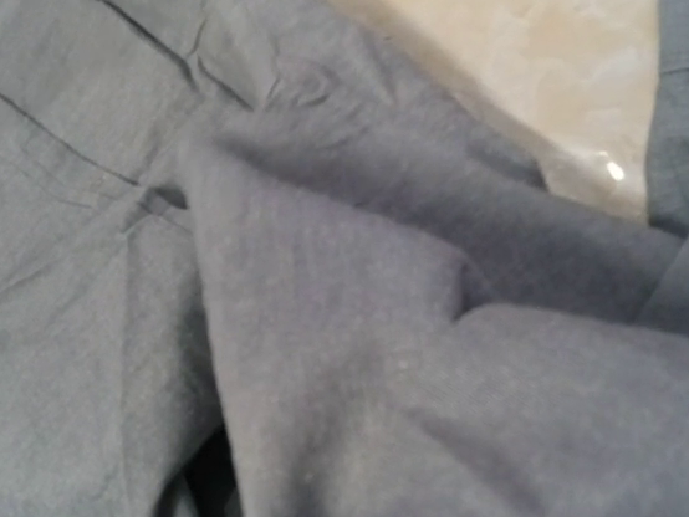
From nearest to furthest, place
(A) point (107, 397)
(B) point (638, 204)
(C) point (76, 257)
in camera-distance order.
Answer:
(B) point (638, 204), (A) point (107, 397), (C) point (76, 257)

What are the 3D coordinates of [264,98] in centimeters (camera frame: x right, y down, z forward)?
(-3.0, -5.9, 22.9)

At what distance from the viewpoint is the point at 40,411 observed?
0.24m

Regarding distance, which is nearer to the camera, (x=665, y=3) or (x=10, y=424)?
(x=665, y=3)

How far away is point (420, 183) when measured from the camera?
19.8 cm

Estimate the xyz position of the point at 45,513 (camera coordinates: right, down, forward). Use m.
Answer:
(-0.115, 0.099, 0.220)

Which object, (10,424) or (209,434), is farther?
(10,424)

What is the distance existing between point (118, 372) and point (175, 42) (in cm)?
15.8

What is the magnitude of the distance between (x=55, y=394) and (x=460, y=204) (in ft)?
0.58

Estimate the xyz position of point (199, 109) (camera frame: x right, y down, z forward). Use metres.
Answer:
(-0.062, -0.063, 0.262)

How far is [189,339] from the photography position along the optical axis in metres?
0.21

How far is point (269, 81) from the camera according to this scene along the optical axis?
0.23 metres

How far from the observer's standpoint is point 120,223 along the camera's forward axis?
259 millimetres

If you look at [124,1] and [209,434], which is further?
[124,1]

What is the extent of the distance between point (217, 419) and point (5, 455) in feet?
0.37

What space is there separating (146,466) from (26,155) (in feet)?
0.64

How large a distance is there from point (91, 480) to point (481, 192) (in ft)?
0.55

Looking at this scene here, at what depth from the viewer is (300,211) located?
0.19 metres

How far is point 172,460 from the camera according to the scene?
193mm

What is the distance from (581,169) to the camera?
0.645ft

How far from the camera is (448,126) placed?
0.679ft

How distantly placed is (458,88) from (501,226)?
0.07m

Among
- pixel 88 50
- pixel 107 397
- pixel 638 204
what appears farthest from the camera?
pixel 88 50
